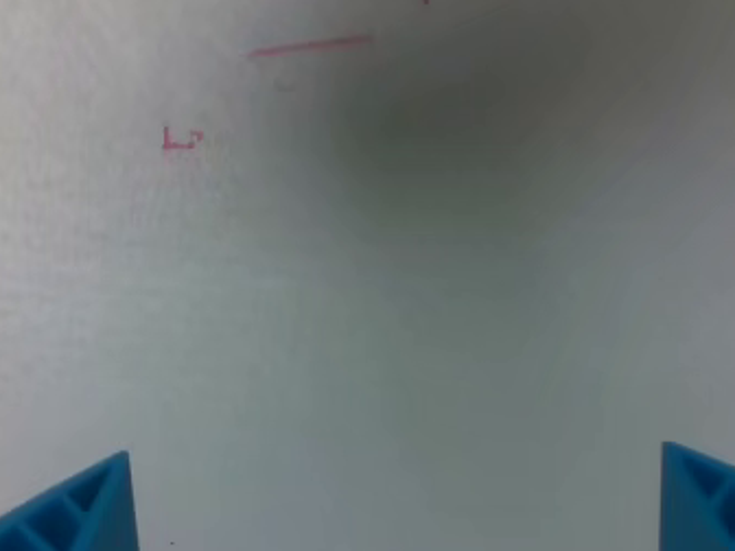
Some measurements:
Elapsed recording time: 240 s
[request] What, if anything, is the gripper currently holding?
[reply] Nothing.
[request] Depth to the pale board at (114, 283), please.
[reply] Roughly 0.306 metres.
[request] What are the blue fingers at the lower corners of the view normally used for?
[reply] Gripping and holding objects.
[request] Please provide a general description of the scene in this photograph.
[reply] The view shows a pale grey, slightly glossy flat surface with a soft, dark shadow or reflection towards the upper part. A few red marks, including a line and a small angular mark, appear near the top. Two blue pieces with dark recessed areas are visible at the lower left and lower right corners.
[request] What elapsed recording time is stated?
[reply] 240 s
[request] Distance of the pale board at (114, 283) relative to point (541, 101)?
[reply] Roughly 0.105 metres.
